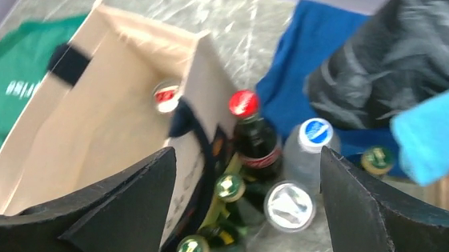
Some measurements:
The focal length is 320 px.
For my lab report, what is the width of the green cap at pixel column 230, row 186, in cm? ~3.0 centimeters
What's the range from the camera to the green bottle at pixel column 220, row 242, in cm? ~35.6 centimeters
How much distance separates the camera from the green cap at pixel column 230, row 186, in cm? ~31.6 centimeters
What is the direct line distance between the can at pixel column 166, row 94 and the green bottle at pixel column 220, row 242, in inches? ~8.0 inches
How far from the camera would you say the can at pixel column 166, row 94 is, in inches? ~16.8 inches
